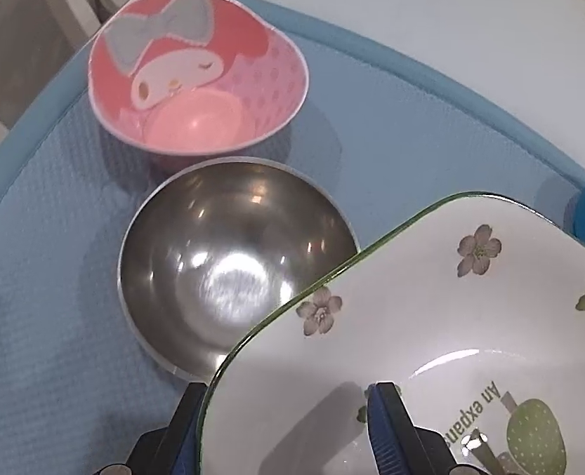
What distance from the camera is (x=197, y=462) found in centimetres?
9.1

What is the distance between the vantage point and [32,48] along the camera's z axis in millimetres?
330

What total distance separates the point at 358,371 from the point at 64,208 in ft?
0.629

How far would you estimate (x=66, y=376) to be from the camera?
193 millimetres

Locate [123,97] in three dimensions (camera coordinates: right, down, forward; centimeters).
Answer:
(-9.9, -8.5, 23.4)

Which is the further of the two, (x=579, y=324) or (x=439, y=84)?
(x=439, y=84)

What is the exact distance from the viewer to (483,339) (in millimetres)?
156

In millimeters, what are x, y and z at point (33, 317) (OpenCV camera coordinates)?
(-140, 40, 201)

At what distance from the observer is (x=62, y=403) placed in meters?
0.187

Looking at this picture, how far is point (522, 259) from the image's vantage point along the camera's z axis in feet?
0.484

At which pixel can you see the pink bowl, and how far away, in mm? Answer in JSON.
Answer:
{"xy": [196, 82], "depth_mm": 272}

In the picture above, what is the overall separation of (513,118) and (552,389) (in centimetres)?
25.8

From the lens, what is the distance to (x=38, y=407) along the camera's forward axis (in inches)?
7.19

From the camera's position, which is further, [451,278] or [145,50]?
[145,50]

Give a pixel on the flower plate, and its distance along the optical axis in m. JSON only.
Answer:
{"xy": [470, 349], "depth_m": 0.155}

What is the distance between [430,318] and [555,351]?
2.70 inches

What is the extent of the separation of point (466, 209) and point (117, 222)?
7.21 inches

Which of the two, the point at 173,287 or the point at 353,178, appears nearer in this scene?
the point at 173,287

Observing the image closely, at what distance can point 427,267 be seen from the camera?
139 millimetres

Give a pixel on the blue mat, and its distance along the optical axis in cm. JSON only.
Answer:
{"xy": [13, 306], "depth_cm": 20.0}

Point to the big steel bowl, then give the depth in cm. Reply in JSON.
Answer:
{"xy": [234, 264], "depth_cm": 21.3}
